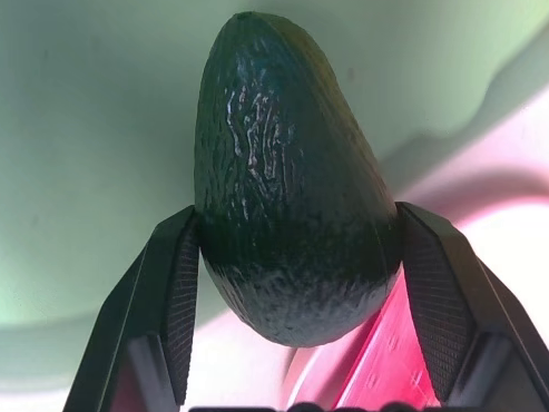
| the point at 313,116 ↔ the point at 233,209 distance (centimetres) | 3 |
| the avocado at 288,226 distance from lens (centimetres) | 10 |
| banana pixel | Not visible |
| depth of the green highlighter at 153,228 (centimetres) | Green highlighter not visible |
